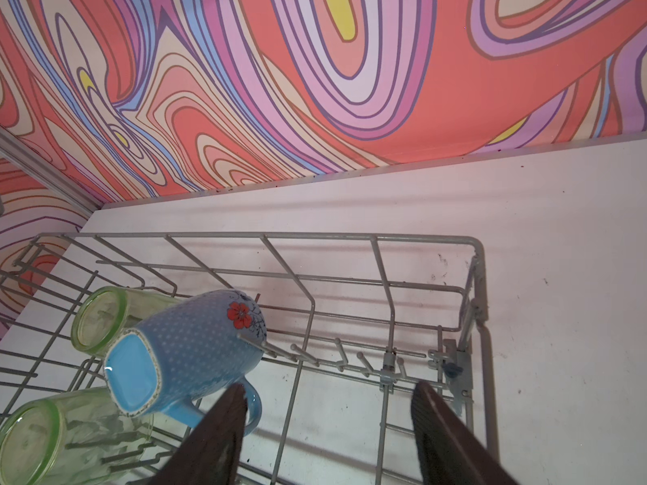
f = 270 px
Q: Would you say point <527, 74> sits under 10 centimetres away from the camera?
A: No
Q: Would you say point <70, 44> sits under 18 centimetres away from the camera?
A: No
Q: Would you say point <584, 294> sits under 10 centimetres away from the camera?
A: No
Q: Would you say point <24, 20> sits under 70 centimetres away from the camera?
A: Yes
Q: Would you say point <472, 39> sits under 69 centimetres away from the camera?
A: Yes
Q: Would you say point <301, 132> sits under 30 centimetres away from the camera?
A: No
